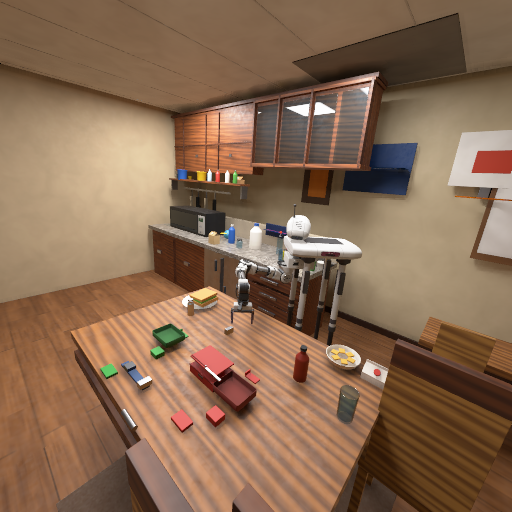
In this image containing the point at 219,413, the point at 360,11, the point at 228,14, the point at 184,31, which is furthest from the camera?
the point at 184,31

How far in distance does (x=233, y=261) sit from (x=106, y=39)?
8.293 feet

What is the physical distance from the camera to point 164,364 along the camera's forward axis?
1255 mm

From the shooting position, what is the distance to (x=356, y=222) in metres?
3.371

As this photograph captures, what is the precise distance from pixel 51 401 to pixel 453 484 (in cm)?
271.4

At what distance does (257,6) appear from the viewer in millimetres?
1698

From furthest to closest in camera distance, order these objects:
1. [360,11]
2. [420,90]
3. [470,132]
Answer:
[420,90], [470,132], [360,11]

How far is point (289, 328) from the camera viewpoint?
164.1 cm

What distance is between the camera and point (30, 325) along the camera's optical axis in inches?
119.55

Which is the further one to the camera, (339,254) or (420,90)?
(420,90)

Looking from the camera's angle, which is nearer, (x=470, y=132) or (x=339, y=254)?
(x=339, y=254)

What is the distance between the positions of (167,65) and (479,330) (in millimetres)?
4439

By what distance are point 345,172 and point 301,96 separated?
3.525 feet

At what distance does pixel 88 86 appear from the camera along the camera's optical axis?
11.729 ft

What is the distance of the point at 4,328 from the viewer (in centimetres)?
294.8

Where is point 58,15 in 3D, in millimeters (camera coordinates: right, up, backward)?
(-1547, 1884, -1953)

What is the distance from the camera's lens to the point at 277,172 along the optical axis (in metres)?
4.078

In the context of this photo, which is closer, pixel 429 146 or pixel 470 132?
pixel 470 132

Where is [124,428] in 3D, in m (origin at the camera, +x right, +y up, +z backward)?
(-0.516, -0.677, -0.979)

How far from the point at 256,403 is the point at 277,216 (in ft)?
11.279

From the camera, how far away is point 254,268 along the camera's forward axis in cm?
181.6

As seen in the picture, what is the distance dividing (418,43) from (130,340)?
300.2 cm

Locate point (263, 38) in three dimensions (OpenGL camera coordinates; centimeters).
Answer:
(6.2, 180.9, -207.3)
